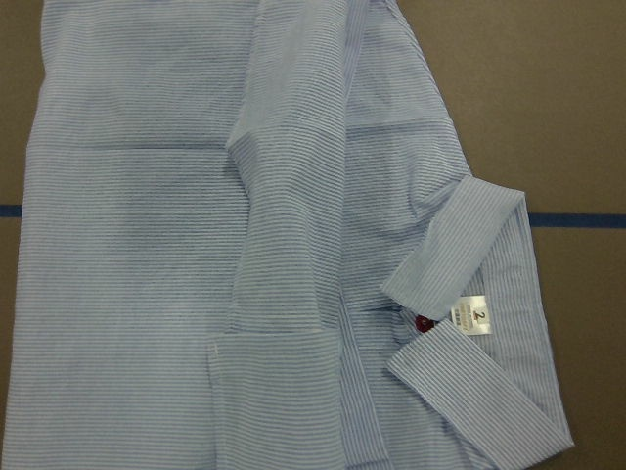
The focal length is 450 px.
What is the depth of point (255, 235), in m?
0.28
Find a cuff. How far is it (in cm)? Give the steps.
Position in the image: (442, 362)
Opposite edges: (457, 428), (506, 374)
Apparent span = sqrt((506 - 457)^2 + (428 - 374)^2) = 73 px
True span ≈ 4.5 cm
Depth = focal length * true span / apparent span = 450 * 4.5 / 73 = 27.7 cm
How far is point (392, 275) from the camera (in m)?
0.29
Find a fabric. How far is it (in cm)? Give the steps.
Position in the image: (252, 195)
Opposite edges: (22, 234), (529, 234)
Apparent span = 529 - 22 = 507 px
True span ≈ 34.6 cm
Depth = focal length * true span / apparent span = 450 * 34.6 / 507 = 30.7 cm
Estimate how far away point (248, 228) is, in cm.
29.1
